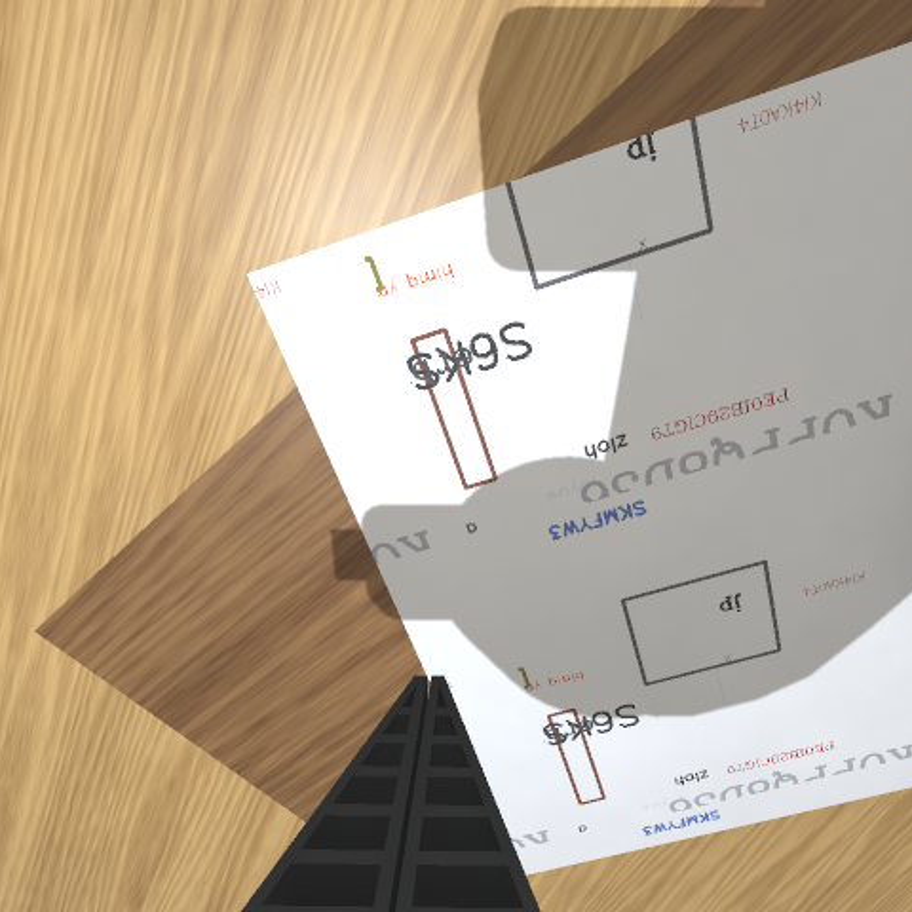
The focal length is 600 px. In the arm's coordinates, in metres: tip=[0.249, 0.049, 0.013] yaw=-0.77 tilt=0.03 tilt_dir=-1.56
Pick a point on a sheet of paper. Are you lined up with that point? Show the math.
Sheet of paper: at (667, 458)
Spot straight below the gripper: (444, 502)
Gap right in the image ≈ 0.079 m
Gap up in the image ≈ 0.018 m
Image right, in the arm's axes = (cos(yaw), sin(yaw)) = (cos(-0.77), sin(-0.77)) = (0.718, -0.696)
Image up, in the arm's axes = (-sin(yaw), cos(yaw)) = (0.696, 0.718)
Move = gap right × image right + gap up × image up = 0.079 × (0.718, -0.696) + 0.018 × (0.696, 0.718) = (0.069, -0.042) m
New position = tip + move = (0.249, 0.049) + (0.069, -0.042) = (0.318, 0.007) m
Length of the move = √(0.069² + (-0.042)²) = 0.081 m
Lined up (within 0.02 m)? 0.081 ≥ 0.02, so no
